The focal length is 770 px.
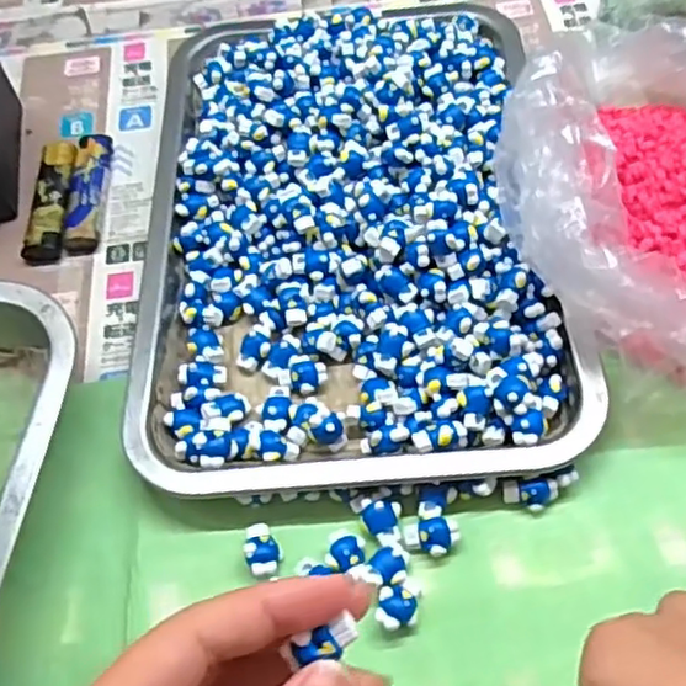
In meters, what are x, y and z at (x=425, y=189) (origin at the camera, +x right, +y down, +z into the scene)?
(0.042, -0.078, 0.388)

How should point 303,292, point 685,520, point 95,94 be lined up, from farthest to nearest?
point 95,94, point 303,292, point 685,520

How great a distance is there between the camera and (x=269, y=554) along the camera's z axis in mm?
318

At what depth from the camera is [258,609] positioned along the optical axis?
0.20 m

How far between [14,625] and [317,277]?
0.654 feet

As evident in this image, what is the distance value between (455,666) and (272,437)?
11.8 cm

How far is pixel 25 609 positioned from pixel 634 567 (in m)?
0.25

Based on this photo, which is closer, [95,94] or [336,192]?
[336,192]

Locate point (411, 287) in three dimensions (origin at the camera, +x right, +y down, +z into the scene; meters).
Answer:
(0.033, -0.027, 0.368)

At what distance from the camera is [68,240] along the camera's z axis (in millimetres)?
417

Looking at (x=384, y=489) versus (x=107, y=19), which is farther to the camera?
(x=107, y=19)

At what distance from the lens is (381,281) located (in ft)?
1.22

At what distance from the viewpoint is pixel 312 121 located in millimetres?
409

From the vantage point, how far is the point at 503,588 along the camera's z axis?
0.31 metres

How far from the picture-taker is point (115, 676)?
0.622ft

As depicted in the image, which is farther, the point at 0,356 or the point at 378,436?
the point at 0,356

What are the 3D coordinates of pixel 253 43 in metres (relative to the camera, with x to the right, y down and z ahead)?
(-0.055, -0.182, 0.465)

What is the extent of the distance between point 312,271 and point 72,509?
0.15 m

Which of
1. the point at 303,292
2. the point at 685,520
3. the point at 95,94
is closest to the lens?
the point at 685,520

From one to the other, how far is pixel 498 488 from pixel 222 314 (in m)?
0.15

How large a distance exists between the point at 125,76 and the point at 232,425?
274mm

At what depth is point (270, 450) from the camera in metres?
0.34

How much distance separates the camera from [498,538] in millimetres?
320
